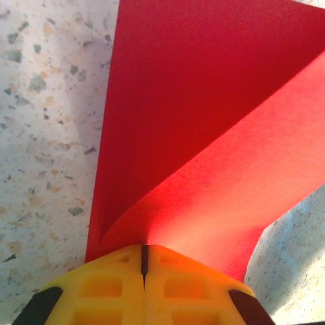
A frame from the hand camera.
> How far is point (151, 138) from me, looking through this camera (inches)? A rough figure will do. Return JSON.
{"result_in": 3}
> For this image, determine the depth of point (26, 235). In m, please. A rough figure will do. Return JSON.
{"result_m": 0.07}
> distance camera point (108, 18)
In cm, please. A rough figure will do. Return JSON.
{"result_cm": 6}
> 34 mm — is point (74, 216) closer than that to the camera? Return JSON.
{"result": false}
